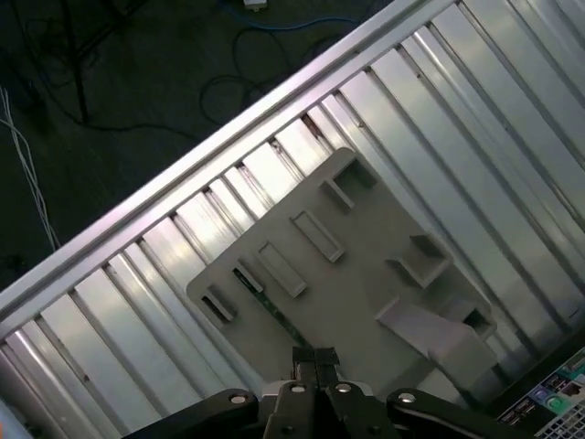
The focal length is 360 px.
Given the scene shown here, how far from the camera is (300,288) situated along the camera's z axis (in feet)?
1.08

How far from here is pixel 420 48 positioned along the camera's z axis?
36.1 cm

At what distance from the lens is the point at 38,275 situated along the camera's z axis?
1.103 feet

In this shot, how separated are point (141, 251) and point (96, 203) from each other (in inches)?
37.77

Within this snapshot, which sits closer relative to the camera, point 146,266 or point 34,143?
point 146,266

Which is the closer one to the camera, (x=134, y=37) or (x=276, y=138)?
(x=276, y=138)

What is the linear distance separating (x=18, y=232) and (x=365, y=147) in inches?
49.48

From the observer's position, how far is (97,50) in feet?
3.87

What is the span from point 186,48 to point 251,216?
3.475 feet

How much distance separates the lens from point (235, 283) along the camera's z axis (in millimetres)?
336

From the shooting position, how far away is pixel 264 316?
13.27 inches

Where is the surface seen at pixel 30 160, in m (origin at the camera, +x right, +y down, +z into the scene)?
(-0.855, -0.207, 1.167)

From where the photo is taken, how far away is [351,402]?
0.10 m

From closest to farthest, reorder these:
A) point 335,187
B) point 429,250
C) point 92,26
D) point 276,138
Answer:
point 335,187, point 429,250, point 276,138, point 92,26

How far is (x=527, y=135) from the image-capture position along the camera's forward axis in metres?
0.36

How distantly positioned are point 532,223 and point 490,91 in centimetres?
13.9

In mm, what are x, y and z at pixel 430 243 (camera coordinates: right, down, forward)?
(121, 17, 316)
